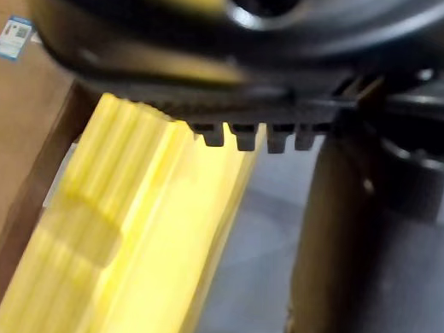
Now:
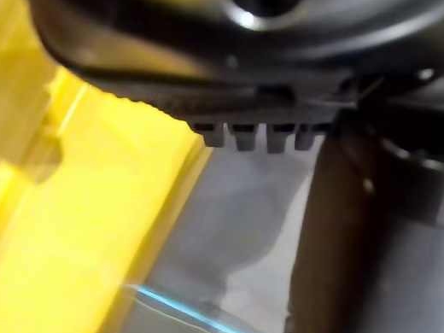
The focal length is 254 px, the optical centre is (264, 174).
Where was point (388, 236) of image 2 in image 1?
on the gripper
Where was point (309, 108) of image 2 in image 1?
on the gripper
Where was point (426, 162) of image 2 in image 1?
on the gripper
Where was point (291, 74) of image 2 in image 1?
on the gripper
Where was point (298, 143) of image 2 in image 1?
on the gripper
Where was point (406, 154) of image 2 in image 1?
on the gripper
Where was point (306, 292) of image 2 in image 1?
on the gripper
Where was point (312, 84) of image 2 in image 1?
on the gripper
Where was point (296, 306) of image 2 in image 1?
on the gripper
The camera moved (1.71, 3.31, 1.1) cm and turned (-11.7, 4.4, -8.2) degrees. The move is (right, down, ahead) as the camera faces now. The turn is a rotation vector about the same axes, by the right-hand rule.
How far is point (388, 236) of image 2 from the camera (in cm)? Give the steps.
Match in image 1: it moves with the camera, so can't triangulate
Depth ≈ 5.0 cm
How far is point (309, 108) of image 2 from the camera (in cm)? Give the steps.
Match in image 1: it moves with the camera, so can't triangulate
Depth ≈ 6.5 cm
